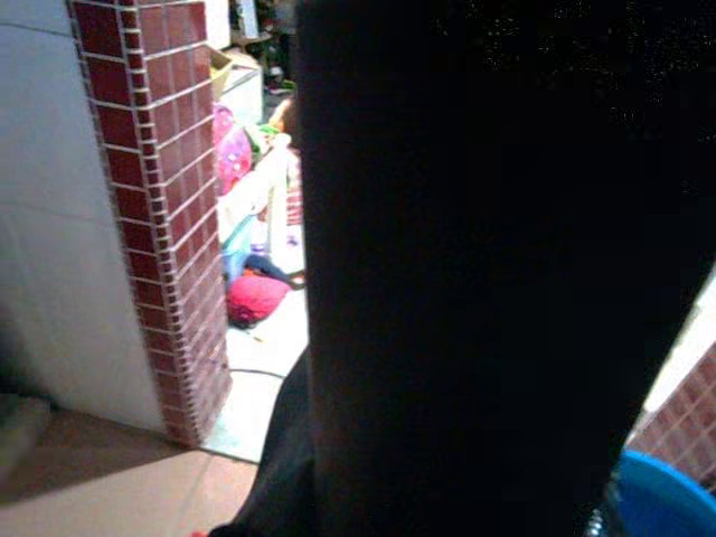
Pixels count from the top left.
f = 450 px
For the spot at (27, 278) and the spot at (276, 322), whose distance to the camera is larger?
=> the spot at (276, 322)
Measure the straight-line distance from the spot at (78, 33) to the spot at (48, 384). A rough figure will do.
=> roughly 723 mm
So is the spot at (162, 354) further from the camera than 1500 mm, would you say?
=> no
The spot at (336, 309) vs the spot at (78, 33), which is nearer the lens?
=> the spot at (336, 309)
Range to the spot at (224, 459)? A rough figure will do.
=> roughly 895 mm
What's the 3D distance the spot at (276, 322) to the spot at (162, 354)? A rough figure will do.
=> roughly 466 mm
